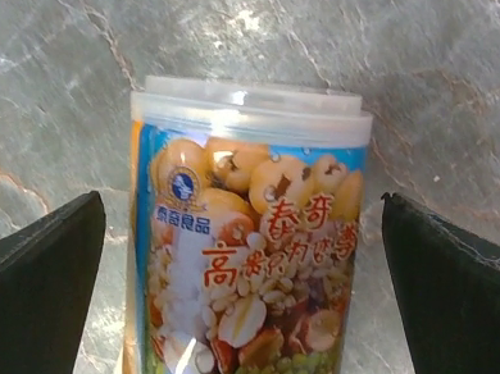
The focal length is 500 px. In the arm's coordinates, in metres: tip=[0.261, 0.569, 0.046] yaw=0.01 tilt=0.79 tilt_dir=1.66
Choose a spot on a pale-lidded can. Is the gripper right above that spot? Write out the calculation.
Pale-lidded can: pixel (249, 178)
Where the gripper would land: (241, 210)
Error right in the picture: about 0.004 m
Error up in the picture: about 0.015 m
Picture right, in the arm's axes = (cos(yaw), sin(yaw)) = (cos(0.01), sin(0.01)) = (1.000, 0.010)
Picture up, in the arm's axes = (-sin(yaw), cos(yaw)) = (-0.010, 1.000)
Move = error right * picture right + error up * picture up = 0.004 * (1.000, 0.010) + 0.015 * (-0.010, 1.000) = (0.004, 0.015) m
Target = tip + move = (0.261, 0.569) + (0.004, 0.015) = (0.265, 0.584) m
Distance to move = sqrt(0.004^2 + 0.015^2) = 0.016 m
Lined up (within 0.02 m)? 0.016 < 0.02, so yes
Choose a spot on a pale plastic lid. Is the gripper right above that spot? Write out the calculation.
Pale plastic lid: pixel (254, 113)
Where the gripper would land: (241, 210)
Error right in the picture: about 0.005 m
Error up in the picture: about 0.030 m
Picture right, in the arm's axes = (cos(yaw), sin(yaw)) = (cos(0.01), sin(0.01)) = (1.000, 0.010)
Picture up, in the arm's axes = (-sin(yaw), cos(yaw)) = (-0.010, 1.000)
Move = error right * picture right + error up * picture up = 0.005 * (1.000, 0.010) + 0.030 * (-0.010, 1.000) = (0.005, 0.030) m
Target = tip + move = (0.261, 0.569) + (0.005, 0.030) = (0.266, 0.599) m
Distance to move = sqrt(0.005^2 + 0.030^2) = 0.030 m
Lined up (within 0.02 m)? 0.030 >= 0.02, so no
